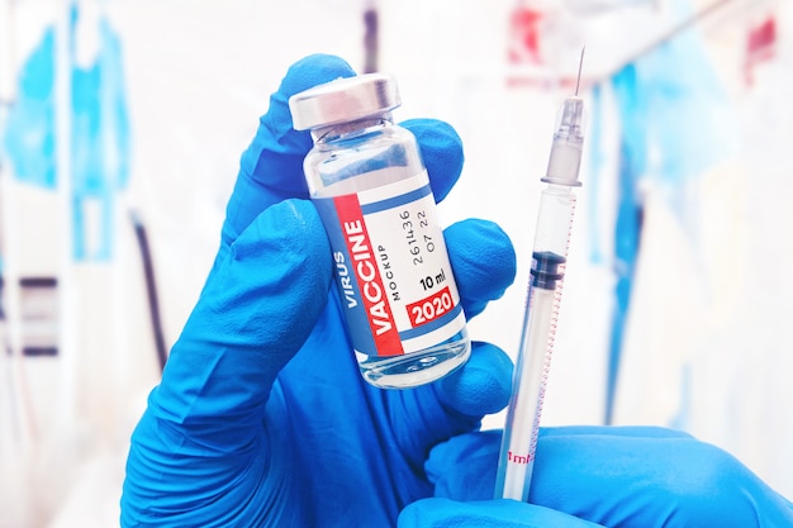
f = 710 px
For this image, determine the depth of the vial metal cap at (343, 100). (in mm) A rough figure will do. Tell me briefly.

Roughly 121 mm.

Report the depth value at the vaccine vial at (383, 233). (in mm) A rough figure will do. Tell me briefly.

Roughly 121 mm from the viewpoint.

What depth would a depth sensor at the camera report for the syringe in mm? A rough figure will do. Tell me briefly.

Depth: 140 mm.

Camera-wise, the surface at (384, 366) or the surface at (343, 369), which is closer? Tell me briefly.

The surface at (384, 366).

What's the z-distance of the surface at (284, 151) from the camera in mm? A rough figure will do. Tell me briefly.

Looks like 153 mm.

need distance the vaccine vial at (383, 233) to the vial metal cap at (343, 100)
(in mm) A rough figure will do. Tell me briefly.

23 mm

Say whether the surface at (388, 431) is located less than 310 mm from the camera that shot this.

Yes.

